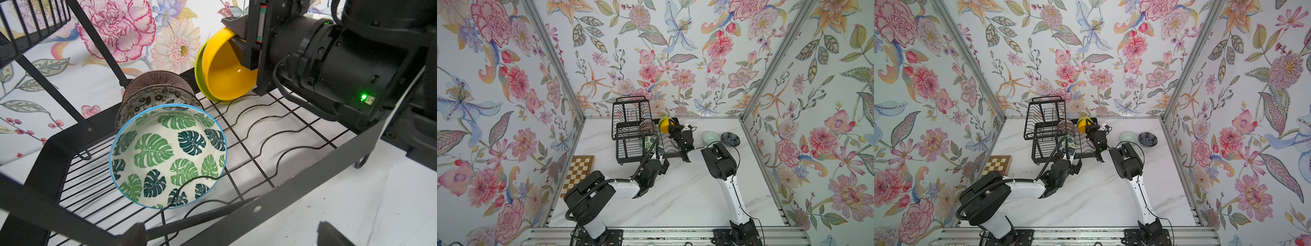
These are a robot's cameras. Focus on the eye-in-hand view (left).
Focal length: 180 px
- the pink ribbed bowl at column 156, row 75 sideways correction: 0.106 m left
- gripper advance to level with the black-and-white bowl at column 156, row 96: 0.168 m
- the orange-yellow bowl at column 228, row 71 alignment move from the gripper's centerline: 0.002 m left, 0.039 m up
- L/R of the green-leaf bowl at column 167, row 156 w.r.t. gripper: left
